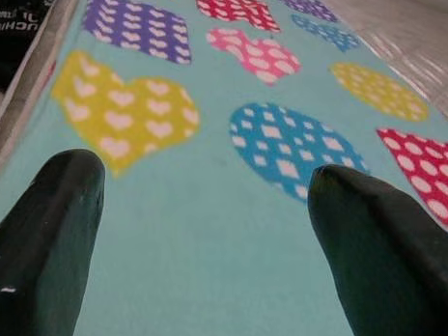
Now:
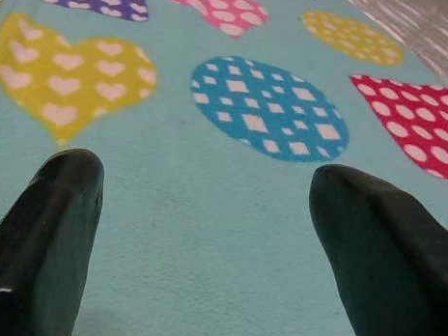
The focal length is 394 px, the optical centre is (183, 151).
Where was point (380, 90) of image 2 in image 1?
[405, 144]
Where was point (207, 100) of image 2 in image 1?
[244, 144]
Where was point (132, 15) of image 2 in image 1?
[177, 58]
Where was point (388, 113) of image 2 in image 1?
[412, 168]
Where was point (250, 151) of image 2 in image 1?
[283, 195]
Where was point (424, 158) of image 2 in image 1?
[446, 215]
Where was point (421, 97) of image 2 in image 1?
[444, 154]
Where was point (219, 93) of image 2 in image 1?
[255, 137]
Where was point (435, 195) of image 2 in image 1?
out of view
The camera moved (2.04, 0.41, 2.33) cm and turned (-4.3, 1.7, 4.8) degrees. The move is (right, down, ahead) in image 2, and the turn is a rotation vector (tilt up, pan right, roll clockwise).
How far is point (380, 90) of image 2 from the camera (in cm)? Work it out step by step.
Same point in image 1: (405, 144)
Lens distortion: small
Without the rotation = (405, 144) rotated by (4.3, -1.7, -4.8) degrees = (389, 97)
Parallax in x = 389 − 380 = 9 px, too small to triangulate
Depth by eye ≈ 39.9 cm
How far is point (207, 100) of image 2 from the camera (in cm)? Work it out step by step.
Same point in image 1: (244, 144)
Lens distortion: small
Without the rotation = (244, 144) rotated by (4.3, -1.7, -4.8) degrees = (230, 110)
Parallax in x = 230 − 207 = 23 px
Pixels from centre = 230 − 183 = 47 px
Depth = (focal length × move right − pixels from centre × move ahead) ÷ parallax = (394 × 2.04 − 47 × 2.33) ÷ 23 = (803.76 − 109.51) ÷ 23 = 694.25 ÷ 23 = 30.2 cm
